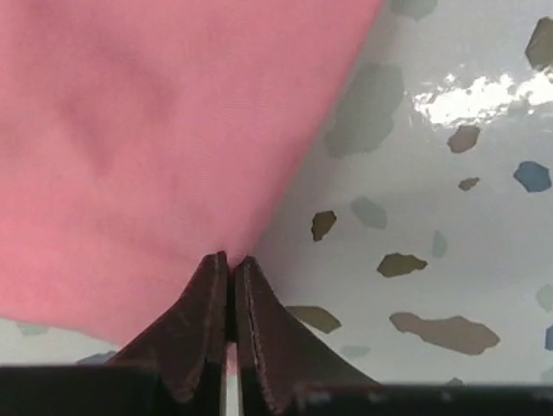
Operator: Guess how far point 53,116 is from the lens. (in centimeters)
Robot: 15.5
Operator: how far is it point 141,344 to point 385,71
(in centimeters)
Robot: 9.4
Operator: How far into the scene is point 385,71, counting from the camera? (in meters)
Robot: 0.146
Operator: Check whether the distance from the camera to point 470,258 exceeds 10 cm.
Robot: yes
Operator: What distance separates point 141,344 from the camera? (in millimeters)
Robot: 87
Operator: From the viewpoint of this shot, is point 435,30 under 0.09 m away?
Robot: no
